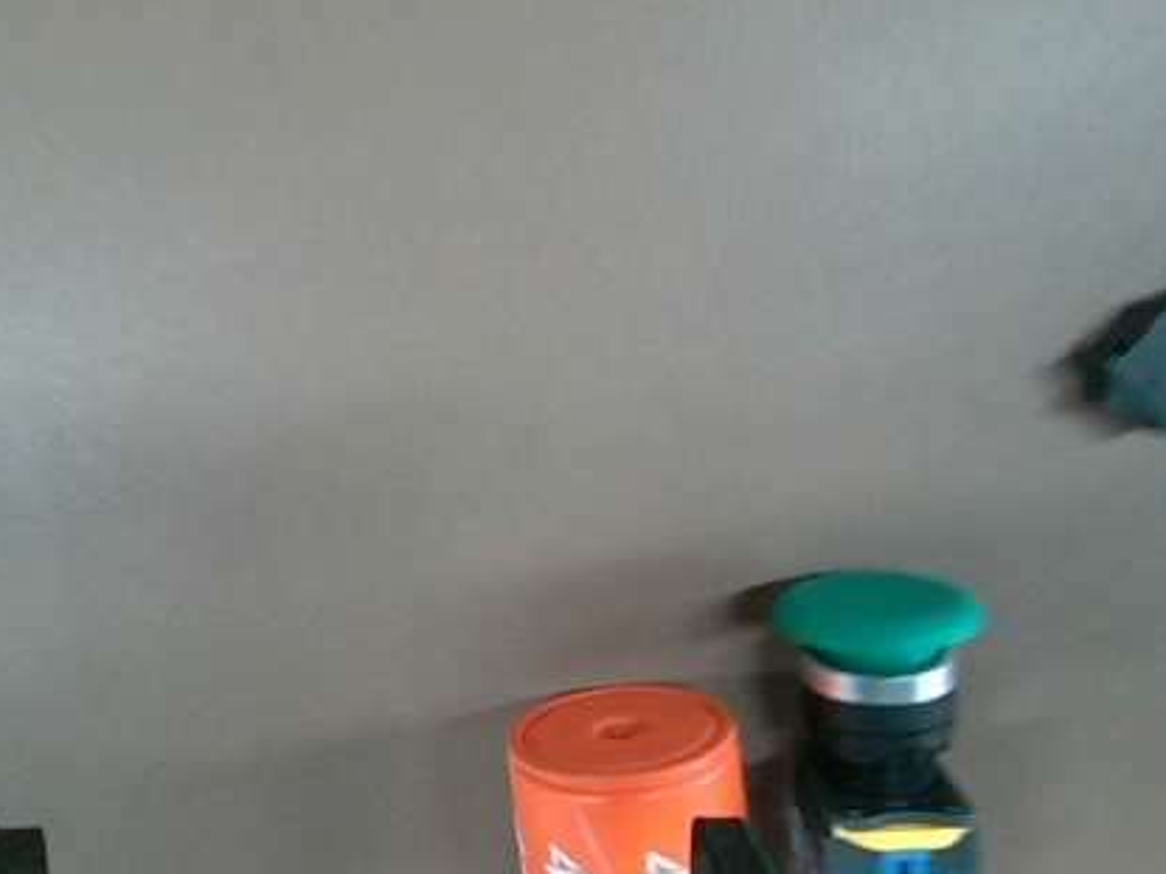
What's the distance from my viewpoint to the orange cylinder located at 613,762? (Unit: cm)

Approximately 20.8 cm

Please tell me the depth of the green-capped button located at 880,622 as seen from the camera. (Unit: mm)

Approximately 209 mm

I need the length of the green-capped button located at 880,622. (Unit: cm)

Approximately 3.8 cm

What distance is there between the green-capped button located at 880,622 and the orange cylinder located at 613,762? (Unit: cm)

Approximately 5.8 cm

